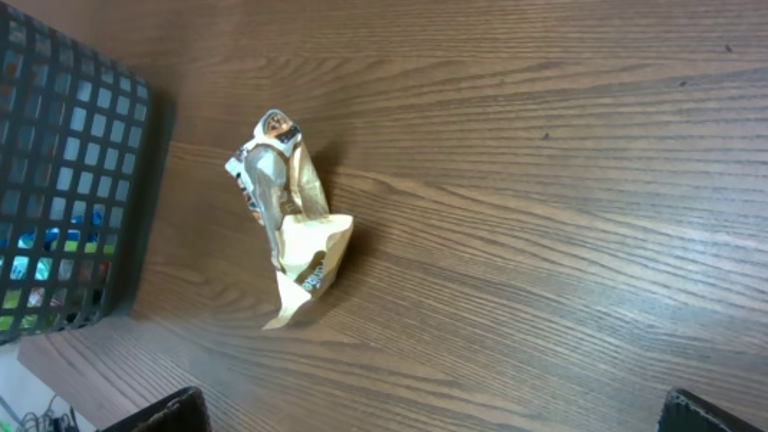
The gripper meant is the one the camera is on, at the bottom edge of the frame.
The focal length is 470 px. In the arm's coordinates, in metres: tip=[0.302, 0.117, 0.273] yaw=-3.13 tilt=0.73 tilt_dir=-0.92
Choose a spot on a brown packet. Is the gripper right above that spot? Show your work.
Brown packet: at (270, 167)
Going straight down, the gripper lands at: (612, 338)
Error right in the image ≈ -0.268 m
Error up in the image ≈ 0.144 m
Image right, in the arm's axes = (cos(yaw), sin(yaw)) = (cos(-3.13), sin(-3.13)) = (-1.000, -0.012)
Image up, in the arm's axes = (-sin(yaw), cos(yaw)) = (0.012, -1.000)
Move = error right × image right + error up × image up = -0.268 × (-1.000, -0.012) + 0.144 × (0.012, -1.000) = (0.270, -0.141) m
Target = tip + move = (0.302, 0.117) + (0.270, -0.141) = (0.572, -0.024) m
Distance to move = √(0.270² + (-0.141)²) = 0.305 m
Lined up (within 0.02 m)? 0.305 ≥ 0.02, so no
